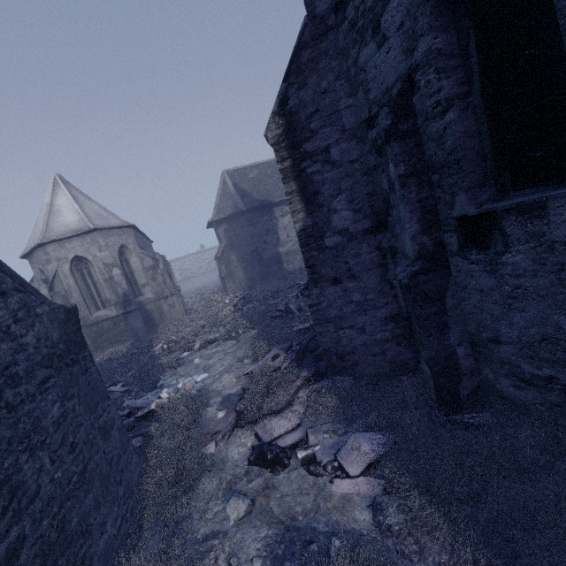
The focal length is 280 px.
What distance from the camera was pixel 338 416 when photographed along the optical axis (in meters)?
4.50

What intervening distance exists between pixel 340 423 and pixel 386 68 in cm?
495

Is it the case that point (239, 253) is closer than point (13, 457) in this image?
No

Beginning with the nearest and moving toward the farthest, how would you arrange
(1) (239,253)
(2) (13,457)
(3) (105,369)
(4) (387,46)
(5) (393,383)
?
(2) (13,457)
(4) (387,46)
(5) (393,383)
(3) (105,369)
(1) (239,253)

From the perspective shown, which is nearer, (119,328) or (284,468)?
(284,468)

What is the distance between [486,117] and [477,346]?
8.75 ft

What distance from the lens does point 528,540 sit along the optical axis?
2262mm

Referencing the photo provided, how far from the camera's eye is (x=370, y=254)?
15.4ft

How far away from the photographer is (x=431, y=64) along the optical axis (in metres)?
2.98

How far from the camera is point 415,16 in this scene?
2963mm

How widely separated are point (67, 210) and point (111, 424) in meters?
18.3

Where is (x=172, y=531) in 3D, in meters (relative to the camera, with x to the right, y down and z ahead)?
(-1.45, 3.26, 3.72)

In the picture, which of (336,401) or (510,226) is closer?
(510,226)

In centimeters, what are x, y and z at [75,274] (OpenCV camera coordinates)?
(-1247, -51, 1702)

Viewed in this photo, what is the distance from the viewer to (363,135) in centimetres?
423

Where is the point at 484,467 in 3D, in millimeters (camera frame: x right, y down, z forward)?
(1952, 1789, 2746)

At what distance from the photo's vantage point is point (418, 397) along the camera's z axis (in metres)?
4.01

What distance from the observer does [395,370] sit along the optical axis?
4.96 metres

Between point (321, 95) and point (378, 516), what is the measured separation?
5536 mm

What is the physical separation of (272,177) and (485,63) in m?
25.9

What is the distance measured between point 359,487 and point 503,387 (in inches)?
84.8

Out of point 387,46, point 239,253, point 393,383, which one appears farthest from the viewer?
point 239,253

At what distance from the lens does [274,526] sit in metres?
3.33
